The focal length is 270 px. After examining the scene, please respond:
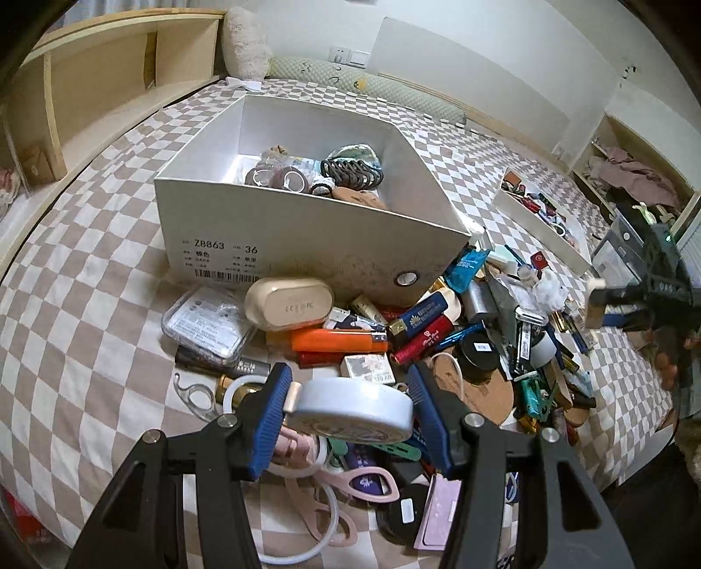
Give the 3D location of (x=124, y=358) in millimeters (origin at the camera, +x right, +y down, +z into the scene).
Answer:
(-185, 49, 162)

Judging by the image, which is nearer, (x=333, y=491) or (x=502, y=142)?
(x=333, y=491)

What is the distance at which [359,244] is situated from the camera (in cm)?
21.2

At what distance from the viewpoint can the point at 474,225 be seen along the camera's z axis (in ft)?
1.235

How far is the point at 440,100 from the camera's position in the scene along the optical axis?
0.899 meters

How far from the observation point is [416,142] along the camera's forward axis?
616mm

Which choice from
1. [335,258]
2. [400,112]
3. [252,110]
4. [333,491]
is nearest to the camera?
[333,491]

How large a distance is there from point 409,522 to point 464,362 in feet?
0.496

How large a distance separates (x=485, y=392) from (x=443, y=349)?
0.063 metres

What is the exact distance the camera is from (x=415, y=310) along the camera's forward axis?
248 mm

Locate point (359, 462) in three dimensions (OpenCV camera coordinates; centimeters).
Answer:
(0.8, 11.6, 16.7)

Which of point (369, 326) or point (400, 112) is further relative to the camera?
point (400, 112)

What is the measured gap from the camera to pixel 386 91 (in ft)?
2.804

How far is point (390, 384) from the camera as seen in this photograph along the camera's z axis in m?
0.217

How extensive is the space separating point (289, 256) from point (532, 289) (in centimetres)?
30.4

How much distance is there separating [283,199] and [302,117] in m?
0.303

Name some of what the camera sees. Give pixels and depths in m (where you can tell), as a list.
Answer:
- black hair clip [350, 174]: 0.360 m
- big white box [316, 236]: 0.201 m
- orange lighter [339, 340]: 0.221 m
- round white tape roll [352, 409]: 0.088 m
- tan oval case [288, 303]: 0.199 m
- checked bed cover [88, 306]

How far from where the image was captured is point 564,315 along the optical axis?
36.1cm
